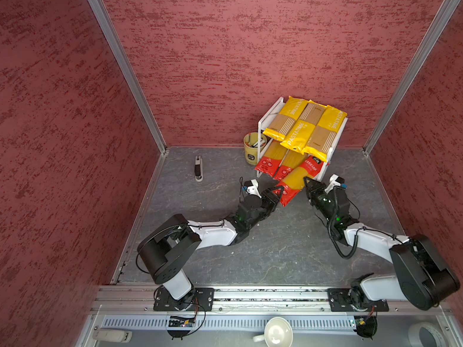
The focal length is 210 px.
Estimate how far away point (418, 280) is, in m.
0.43
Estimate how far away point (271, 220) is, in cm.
95.2
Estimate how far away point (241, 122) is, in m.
1.13
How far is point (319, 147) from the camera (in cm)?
74.1
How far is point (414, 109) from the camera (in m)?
0.92
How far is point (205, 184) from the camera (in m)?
1.08
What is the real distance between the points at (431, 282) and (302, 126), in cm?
57.3
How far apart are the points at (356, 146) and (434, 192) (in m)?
0.51
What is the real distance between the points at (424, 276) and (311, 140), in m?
0.48
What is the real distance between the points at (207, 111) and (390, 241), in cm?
92.1
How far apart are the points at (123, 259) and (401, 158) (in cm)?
129.6
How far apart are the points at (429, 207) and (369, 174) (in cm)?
33.6
